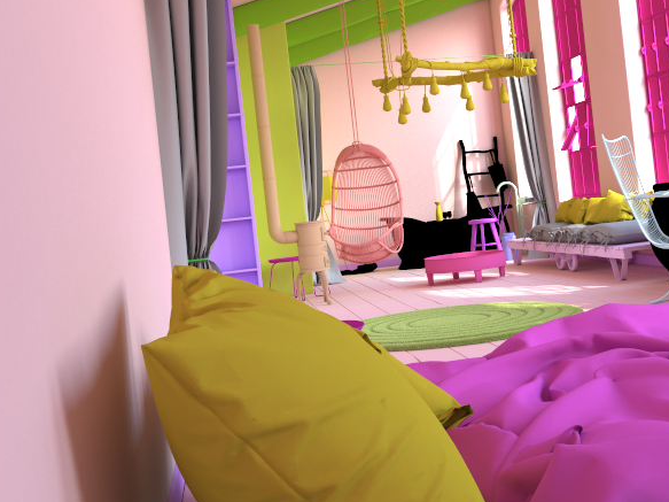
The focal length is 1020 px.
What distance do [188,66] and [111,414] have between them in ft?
9.56

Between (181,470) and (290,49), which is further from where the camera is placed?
(290,49)

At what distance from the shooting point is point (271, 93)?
37.7 ft

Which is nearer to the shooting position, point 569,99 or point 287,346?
point 287,346

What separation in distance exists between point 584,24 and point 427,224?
3613 millimetres

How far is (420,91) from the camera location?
49.1ft

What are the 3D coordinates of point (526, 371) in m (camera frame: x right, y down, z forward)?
(0.55, 0.35, 2.92)

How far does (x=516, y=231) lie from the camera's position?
49.3 feet

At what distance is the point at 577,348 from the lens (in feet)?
9.77

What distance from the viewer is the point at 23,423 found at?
123cm

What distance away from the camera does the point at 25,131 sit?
1.44 meters

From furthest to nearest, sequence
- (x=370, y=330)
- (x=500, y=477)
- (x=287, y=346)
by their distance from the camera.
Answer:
(x=370, y=330) > (x=500, y=477) > (x=287, y=346)

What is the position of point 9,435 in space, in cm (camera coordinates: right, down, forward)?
(-35, 20, 116)

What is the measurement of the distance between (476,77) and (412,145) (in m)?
4.22

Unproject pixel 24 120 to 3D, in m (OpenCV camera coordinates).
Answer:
(-0.42, -0.18, 1.44)

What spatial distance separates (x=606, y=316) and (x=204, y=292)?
170 cm

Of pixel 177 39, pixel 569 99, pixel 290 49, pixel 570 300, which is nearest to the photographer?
pixel 177 39

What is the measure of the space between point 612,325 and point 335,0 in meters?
7.89

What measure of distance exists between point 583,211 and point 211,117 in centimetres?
687

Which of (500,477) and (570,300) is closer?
(500,477)

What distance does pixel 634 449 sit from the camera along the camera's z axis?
6.15 feet

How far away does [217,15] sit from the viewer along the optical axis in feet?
15.7

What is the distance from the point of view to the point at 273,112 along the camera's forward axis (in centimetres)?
1150
